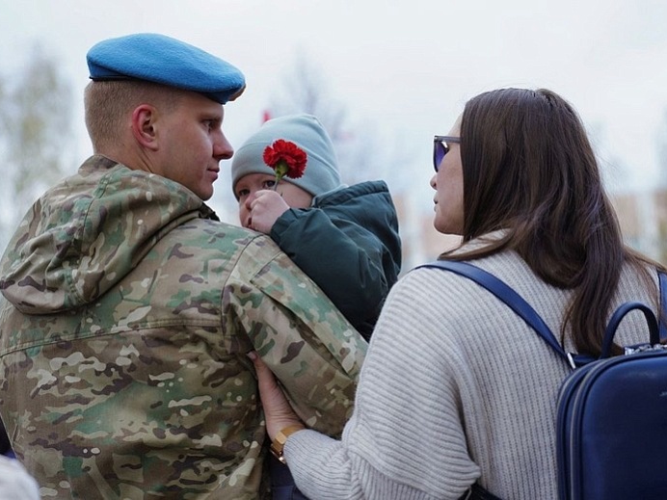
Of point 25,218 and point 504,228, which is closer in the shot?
point 504,228

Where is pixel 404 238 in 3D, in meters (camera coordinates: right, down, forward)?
(2.38, -0.39, 34.63)

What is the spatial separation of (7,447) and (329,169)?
126 inches

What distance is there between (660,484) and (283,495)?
38.6 inches

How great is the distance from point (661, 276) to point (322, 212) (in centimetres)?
93

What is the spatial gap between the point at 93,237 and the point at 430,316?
941 mm

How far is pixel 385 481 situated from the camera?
2.34 meters

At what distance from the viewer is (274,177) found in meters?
3.69

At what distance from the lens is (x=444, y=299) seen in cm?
237

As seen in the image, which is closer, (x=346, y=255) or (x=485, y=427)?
(x=485, y=427)

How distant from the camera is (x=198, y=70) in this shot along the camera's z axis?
2970 millimetres

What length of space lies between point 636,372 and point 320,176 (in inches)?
67.6

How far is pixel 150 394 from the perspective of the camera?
268 cm

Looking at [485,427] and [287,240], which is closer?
[485,427]

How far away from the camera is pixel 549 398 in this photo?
2.37 meters

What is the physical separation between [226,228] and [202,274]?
17 centimetres

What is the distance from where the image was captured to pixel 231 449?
270 cm

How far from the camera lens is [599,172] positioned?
8.66 ft

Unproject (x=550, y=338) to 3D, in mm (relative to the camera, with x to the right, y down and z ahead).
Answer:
(498, 203, 2364)

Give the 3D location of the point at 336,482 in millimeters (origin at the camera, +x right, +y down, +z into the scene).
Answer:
(8, 549, 2439)

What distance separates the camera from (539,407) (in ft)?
7.78
